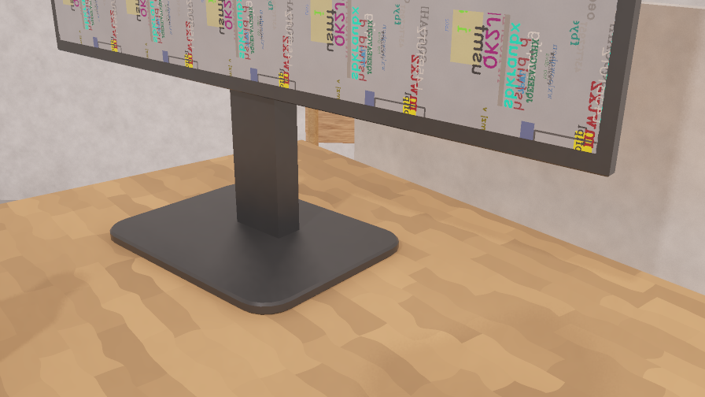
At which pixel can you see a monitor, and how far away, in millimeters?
[363,71], 469 millimeters

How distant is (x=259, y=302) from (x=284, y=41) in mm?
192

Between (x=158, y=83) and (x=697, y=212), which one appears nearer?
(x=697, y=212)

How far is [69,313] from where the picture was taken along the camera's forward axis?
497 millimetres

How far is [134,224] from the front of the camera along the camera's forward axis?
62.1cm

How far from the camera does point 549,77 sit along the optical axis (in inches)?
15.02

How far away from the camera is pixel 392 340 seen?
46.7cm

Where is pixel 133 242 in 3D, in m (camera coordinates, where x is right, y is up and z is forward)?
(-0.186, -0.037, 0.586)

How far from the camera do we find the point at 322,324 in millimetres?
485

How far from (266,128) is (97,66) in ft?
7.954

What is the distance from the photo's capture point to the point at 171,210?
65.2 centimetres

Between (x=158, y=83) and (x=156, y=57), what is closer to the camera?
(x=156, y=57)

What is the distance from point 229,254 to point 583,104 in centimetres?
31.2

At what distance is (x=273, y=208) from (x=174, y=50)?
165 millimetres

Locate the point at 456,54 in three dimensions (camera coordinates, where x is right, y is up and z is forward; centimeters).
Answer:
(6.3, 8.7, 41.7)

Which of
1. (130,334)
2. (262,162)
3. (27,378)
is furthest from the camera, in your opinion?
(262,162)

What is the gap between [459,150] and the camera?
0.832 m

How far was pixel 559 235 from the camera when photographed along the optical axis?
74.6 cm
